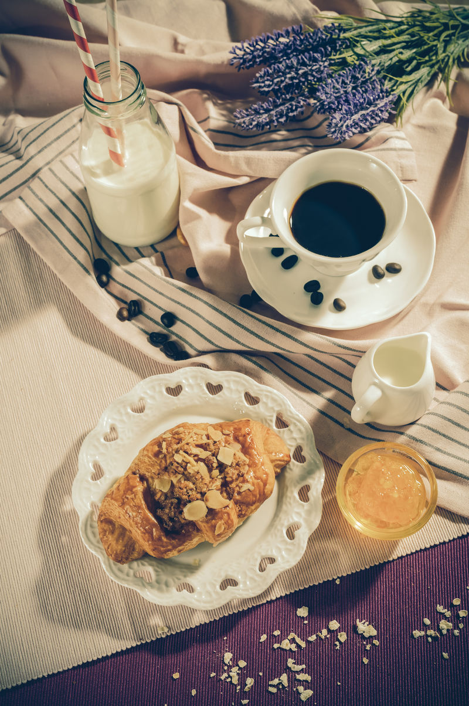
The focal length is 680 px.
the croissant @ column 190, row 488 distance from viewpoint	46 centimetres.
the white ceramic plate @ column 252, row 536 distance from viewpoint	49 centimetres.
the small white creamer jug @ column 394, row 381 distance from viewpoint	51 centimetres.
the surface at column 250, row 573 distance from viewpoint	47 centimetres.
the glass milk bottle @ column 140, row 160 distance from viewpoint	49 centimetres.
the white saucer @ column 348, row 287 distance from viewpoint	52 centimetres.
